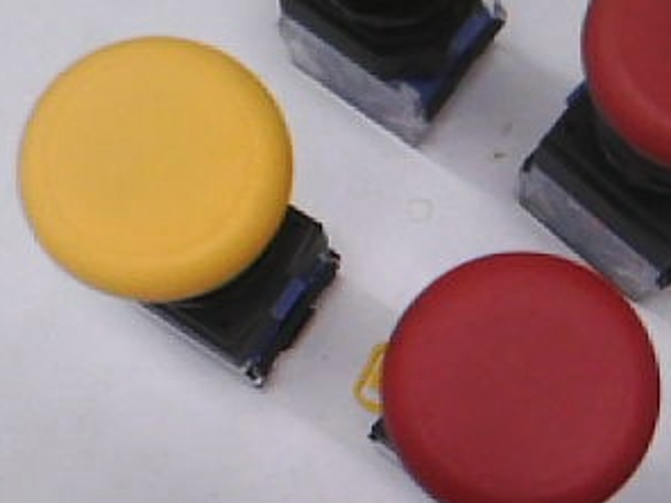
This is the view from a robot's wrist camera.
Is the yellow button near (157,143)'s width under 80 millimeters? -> Yes.
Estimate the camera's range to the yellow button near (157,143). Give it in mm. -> About 156 millimeters.
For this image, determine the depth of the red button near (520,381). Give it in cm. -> About 15.0 centimeters.
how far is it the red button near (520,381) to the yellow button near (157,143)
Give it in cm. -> About 6.1 centimeters.
